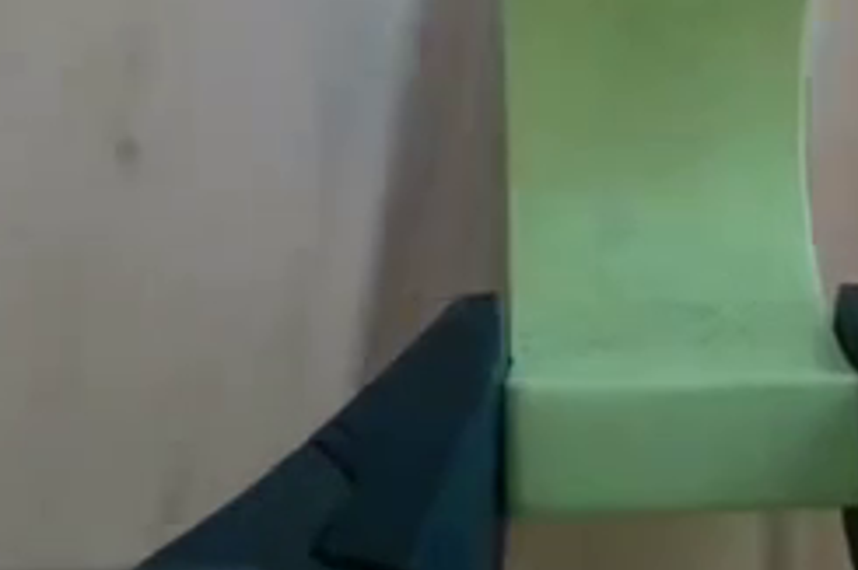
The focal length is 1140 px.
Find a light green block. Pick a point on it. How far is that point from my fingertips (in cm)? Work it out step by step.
Where the fingertips would meet: at (662, 345), depth: about 10.9 cm
Light green block: at (684, 386), depth: about 9.2 cm
Forward = object depth - fingertip depth = 9.2 - 10.9 = -1.7 cm
Right of the fingertips: about 0.0 cm
Down from the fingertips: about 0.1 cm
Straight-line distance = sqrt(forward^2 + right^2 + down^2) = sqrt((-1.7)^2 + 0.0^2 + 0.1^2) = 1.7 cm
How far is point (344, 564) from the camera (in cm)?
6.0
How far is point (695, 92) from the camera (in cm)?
10.8
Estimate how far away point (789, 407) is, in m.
0.090
